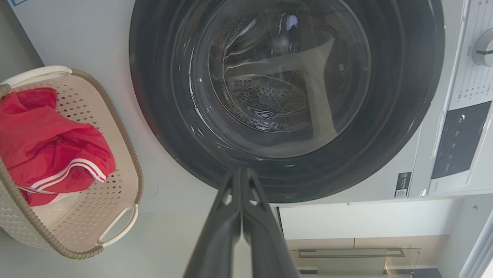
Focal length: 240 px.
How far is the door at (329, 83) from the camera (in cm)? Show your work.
Actual size ≈ 37.0 cm
Edge pixels: (133, 83), (438, 83)
Size in pixels = 438 - 133 = 305 px
Distance = focal length × actual size / size in pixels = 240 × 37.0 / 305 = 29.1 cm
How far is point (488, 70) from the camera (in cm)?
27.4
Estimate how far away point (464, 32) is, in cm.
24.7
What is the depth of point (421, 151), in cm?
34.5
